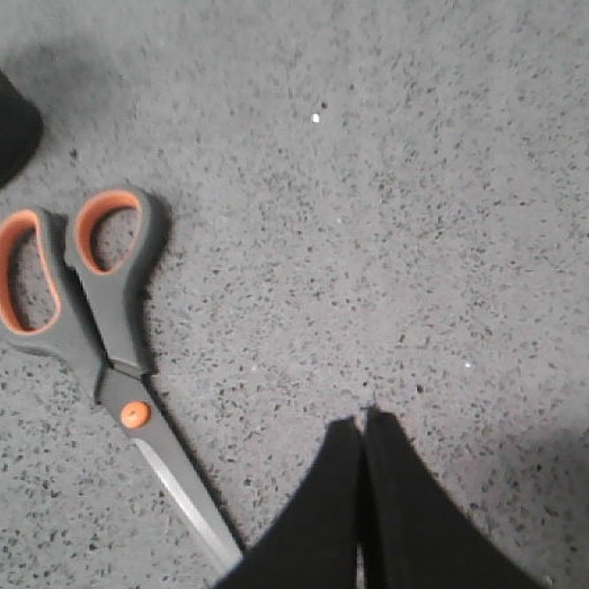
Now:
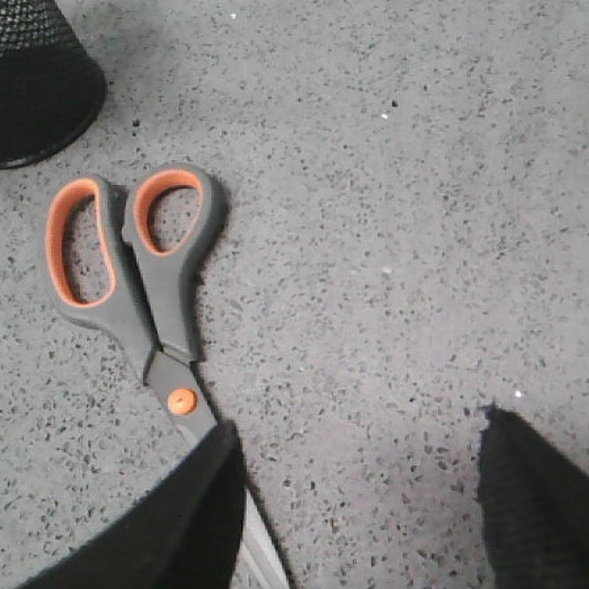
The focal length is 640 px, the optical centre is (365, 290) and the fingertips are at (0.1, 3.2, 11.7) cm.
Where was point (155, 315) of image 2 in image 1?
[103, 333]
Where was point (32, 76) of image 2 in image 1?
out of view
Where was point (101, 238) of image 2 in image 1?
[44, 266]
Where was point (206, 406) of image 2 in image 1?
[160, 416]
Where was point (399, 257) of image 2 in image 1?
[341, 249]
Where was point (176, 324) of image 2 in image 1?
[124, 340]
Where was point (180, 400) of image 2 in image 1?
[132, 413]
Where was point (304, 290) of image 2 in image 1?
[251, 292]
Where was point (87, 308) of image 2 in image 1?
[34, 335]
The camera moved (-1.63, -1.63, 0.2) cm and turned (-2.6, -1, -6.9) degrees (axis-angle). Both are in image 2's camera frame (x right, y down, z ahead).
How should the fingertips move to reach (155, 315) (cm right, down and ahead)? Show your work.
Match in image 1: (103, 333)
Lens distortion: small
With the camera's turn undone = (103, 333) rotated by (2.6, 1, 6.9) degrees = (115, 273)
Parallax in y = 273 − 315 = -42 px
Pixels from centre = 273 − 290 = -17 px
Depth = (focal length × move down − pixels from centre × move ahead) / parallax = (640 × (-1.63) − (-17) × 0.2) / (-42) = (-1043.2 − (-3.4)) / (-42) = -1039.8 / (-42) = 24.8 cm
Right of the camera = (x − centre x) × depth / focal length = (155 − 365) × 24.8 / 640 = -8.1 cm
Down from the camera = (y − centre y) × depth / focal length = (315 − 290) × 24.8 / 640 = 1.0 cm
From the fingertips = (right, down, depth) − fingertips = (-8.1, 1.0, 24.8) − (0.1, 3.2, 11.7) = (-8.2, -2.2, 13.1) cm
Between the fingers? no
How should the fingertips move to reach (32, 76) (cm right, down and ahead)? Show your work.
Match in image 1: out of view, so can't triangulate
Depth by eye ≈ 29.2 cm
Right of the camera ≈ -15.0 cm
Down from the camera ≈ -9.6 cm
From the fingertips = (right, down, depth) − fingertips = (-15.0, -9.6, 29.2) − (0.1, 3.2, 11.7) = (-15.1, -12.8, 17.5) cm
Between the fingers? no
